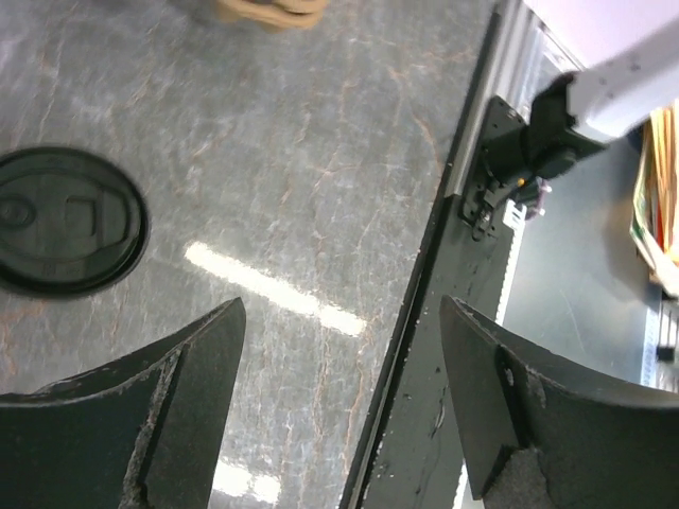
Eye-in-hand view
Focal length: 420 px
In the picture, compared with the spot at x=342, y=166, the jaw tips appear lower.
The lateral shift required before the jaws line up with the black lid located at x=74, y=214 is 144mm to the left.
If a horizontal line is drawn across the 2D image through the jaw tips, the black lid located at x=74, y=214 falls above it.
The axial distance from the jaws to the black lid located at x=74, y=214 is 78mm.
